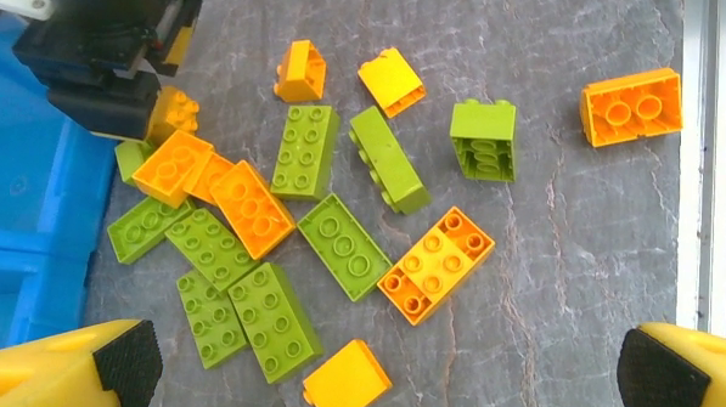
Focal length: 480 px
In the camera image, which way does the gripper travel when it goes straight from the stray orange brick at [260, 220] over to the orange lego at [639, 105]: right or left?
right

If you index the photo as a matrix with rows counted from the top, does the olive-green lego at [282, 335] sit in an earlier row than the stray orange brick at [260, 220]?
no

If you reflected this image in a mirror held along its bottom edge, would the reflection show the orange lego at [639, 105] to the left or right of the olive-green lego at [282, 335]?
right

